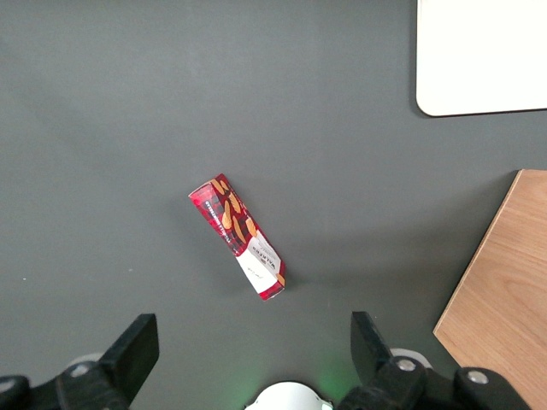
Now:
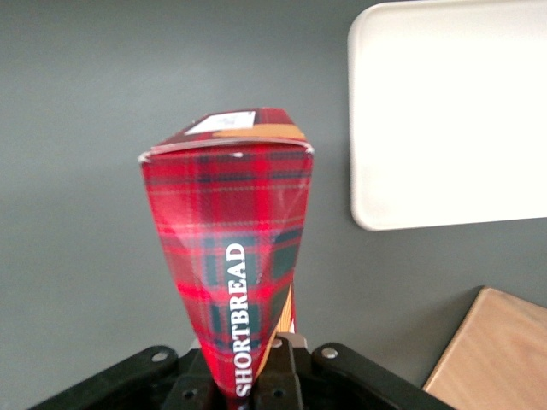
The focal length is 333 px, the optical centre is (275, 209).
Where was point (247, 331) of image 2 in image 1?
moved
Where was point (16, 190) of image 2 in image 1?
[167, 81]
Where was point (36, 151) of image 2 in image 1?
[186, 51]
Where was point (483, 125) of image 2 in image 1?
[519, 32]
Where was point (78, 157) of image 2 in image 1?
[215, 56]
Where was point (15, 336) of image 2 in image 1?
[148, 205]
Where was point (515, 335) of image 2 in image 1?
out of view
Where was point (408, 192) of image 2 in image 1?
[460, 87]
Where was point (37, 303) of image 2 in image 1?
[168, 176]
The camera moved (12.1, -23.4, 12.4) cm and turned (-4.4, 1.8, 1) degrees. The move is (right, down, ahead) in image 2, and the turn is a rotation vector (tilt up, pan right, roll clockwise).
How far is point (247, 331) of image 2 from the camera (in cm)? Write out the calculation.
Same point in image 1: it moved, so can't triangulate
Depth ~ 8.3 cm
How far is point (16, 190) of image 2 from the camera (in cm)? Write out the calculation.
Same point in image 1: (167, 81)
Lens distortion: small
With the camera's turn undone = (167, 81) rotated by (4.4, -1.8, -1) degrees = (149, 51)
Disparity in y = 51 - 190 = -139 px
Pixels from centre = 51 - 209 = -158 px
Depth = (focal length * move down - pixels from centre * move ahead) / disparity = (333 * (-23.4) - (-158) * 12.4) / (-139) = (-7792.2 - (-1959.2)) / (-139) = -5833 / (-139) = 42.0 cm
